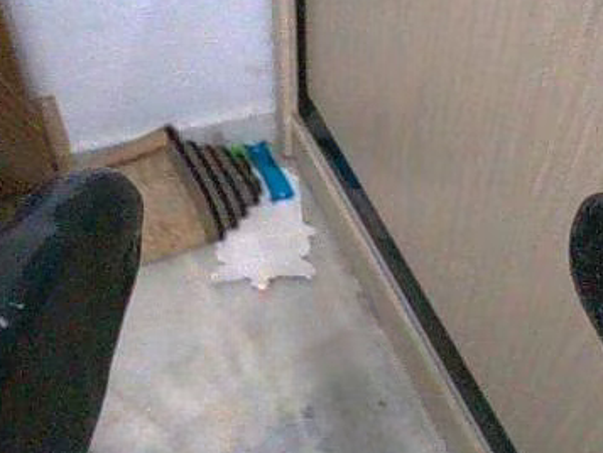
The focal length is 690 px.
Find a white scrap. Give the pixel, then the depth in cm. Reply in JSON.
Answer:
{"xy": [266, 249], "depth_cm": 104.6}

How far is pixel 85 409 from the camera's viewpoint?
0.084m

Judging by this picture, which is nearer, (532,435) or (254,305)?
(532,435)

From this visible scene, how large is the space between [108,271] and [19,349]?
0.023 m

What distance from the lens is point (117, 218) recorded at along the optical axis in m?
0.092

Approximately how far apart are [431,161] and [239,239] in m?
0.417

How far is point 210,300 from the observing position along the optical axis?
999 mm

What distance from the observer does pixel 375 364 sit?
92.9 cm

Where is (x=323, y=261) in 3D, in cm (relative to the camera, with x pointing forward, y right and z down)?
(104.0, 3.3, 5.1)

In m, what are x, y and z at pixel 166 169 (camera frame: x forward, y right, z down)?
(1.059, -0.207, -0.087)

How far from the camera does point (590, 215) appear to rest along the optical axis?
97mm

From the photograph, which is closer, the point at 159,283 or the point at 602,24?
the point at 602,24

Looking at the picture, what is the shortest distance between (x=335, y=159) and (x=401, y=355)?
316 millimetres

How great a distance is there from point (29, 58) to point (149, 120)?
210mm

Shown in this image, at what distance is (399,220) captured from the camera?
2.826ft

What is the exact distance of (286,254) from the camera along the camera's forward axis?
103.9 cm

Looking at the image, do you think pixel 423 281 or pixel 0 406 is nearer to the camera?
pixel 0 406

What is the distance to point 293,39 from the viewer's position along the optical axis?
40.97 inches
